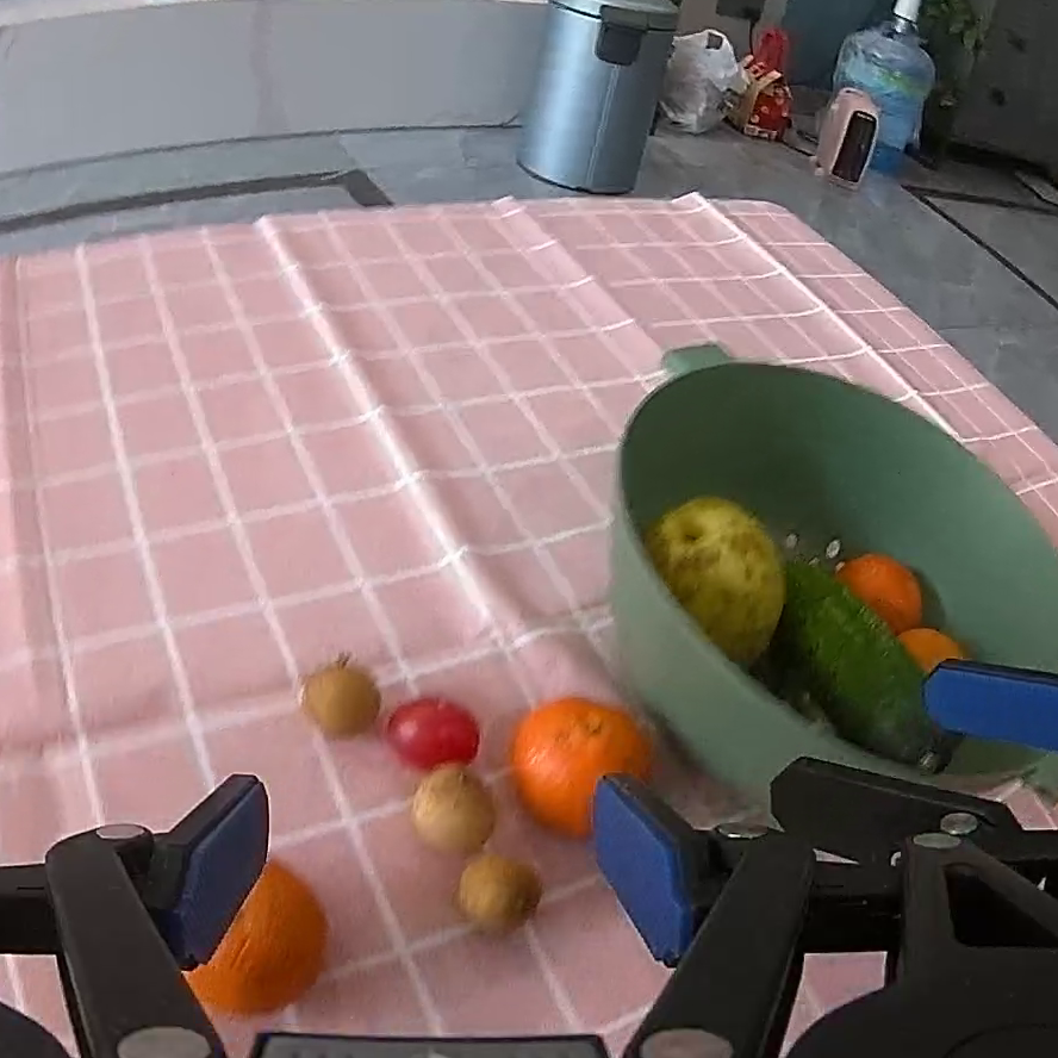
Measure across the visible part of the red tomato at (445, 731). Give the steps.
Actual size ≈ 3.1 cm
Opposite edges: (385, 738), (480, 727)
Size in the image = √((480 − 385)² + (738 − 727)²) = 96 px
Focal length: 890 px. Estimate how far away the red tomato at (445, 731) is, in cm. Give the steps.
Depth = focal length × actual size ÷ size in the image = 890 × 3.1 ÷ 96 = 28.7 cm
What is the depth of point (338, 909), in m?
0.26
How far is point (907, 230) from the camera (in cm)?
180.4
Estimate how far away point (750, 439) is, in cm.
35.5
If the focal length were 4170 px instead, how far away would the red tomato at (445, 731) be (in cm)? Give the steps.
Depth = focal length × actual size ÷ size in the image = 4170 × 3.1 ÷ 96 = 134.7 cm
